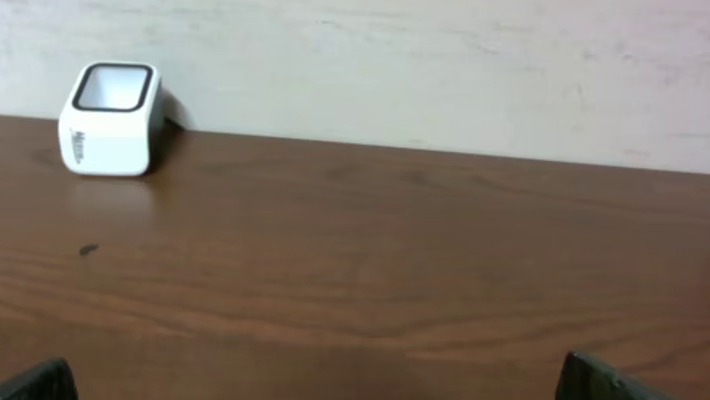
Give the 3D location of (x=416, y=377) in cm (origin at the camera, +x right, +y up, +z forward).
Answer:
(3.8, -11.1, 30.1)

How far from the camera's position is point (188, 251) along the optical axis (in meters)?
0.38

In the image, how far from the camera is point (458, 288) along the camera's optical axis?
38.5cm

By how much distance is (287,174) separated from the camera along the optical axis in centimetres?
52.0

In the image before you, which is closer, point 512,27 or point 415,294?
point 415,294

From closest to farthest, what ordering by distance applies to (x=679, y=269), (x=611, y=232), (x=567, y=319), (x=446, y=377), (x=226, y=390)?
(x=226, y=390), (x=446, y=377), (x=567, y=319), (x=679, y=269), (x=611, y=232)

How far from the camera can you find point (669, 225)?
1.710 ft

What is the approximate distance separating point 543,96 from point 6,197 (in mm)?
586

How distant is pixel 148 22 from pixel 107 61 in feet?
0.24

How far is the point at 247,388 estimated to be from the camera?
27.4 cm

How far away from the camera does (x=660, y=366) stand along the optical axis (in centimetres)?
33.7

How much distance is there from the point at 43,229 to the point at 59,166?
124 mm

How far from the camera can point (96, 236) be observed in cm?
38.4

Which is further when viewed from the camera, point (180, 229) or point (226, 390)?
point (180, 229)

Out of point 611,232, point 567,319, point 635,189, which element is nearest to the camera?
point 567,319

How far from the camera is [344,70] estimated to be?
1.873ft

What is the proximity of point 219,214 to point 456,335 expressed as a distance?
23.5cm

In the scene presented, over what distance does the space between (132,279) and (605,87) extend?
1.808 ft

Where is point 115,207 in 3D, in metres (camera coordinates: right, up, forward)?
(-0.223, -0.007, 0.426)

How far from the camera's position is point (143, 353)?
0.940 feet

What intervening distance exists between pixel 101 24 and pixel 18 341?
0.40m

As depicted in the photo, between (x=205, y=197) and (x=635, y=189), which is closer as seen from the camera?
(x=205, y=197)

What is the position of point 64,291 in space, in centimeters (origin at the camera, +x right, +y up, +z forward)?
(-21.1, -6.6, 32.4)
